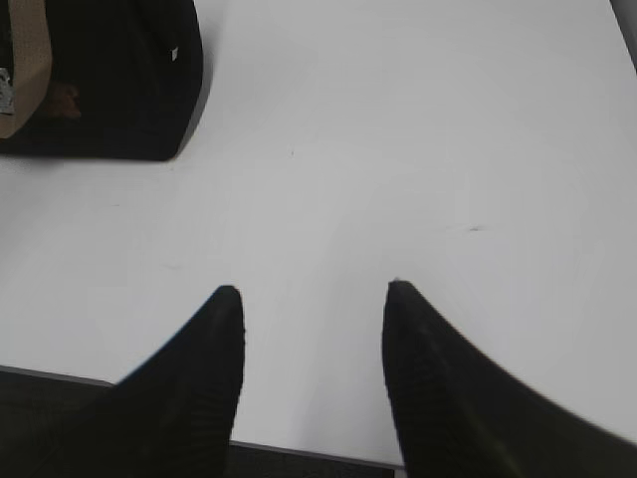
Q1. In the direction the gripper is pointing, how far off is the bag at (117,99)? Report lengths in cm. Leave out the unit.
A1. 28.7

Q2. what's the side-to-side gap from the fingers to the bag at (117,99)
Report lengths in cm.
A2. 14.7 to the left

